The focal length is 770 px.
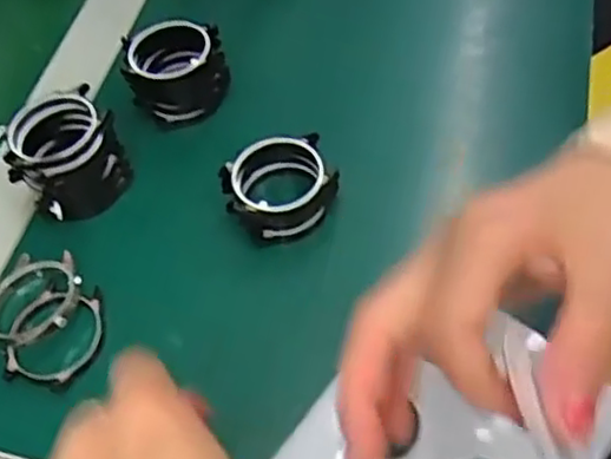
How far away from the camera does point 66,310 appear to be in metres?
0.371

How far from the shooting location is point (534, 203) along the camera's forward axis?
246mm

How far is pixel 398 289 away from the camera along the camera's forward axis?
24.0 cm

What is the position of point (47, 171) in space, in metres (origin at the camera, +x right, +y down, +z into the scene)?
(-0.126, -0.028, 0.369)

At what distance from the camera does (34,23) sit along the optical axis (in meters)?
0.596

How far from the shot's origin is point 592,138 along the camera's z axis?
26.8 cm

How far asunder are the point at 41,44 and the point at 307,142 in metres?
0.331

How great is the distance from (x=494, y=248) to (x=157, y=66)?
0.280m

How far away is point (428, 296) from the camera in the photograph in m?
0.234

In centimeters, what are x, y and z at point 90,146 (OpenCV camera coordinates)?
(-10.7, -4.1, 37.6)

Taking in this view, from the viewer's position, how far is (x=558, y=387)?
0.218m

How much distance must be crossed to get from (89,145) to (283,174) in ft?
0.333

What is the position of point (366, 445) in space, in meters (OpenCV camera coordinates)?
(0.018, 0.065, 0.237)

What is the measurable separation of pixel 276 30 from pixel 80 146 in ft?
0.771

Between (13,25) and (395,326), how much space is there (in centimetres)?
48.7

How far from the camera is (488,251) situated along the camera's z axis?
23.7 centimetres

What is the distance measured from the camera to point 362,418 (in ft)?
0.781
